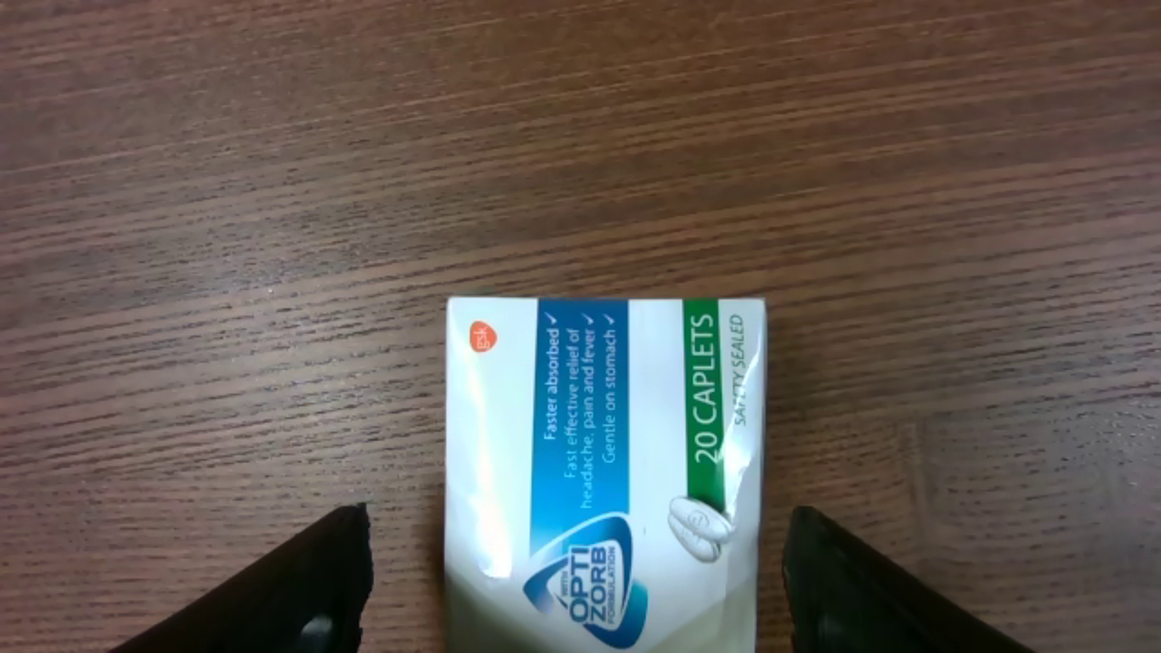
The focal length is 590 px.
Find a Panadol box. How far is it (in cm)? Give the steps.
Location: (606, 389)
Edges: (447, 474), (761, 476)
Size in the image = √((761 − 447)² + (476 − 474)²) = 314 px
Physical size ≈ 4.7 cm
Depth = focal length × physical size / size in the image = 590 × 4.7 / 314 = 8.8 cm
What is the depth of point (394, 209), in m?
0.125
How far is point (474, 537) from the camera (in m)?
0.087
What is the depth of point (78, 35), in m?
0.133
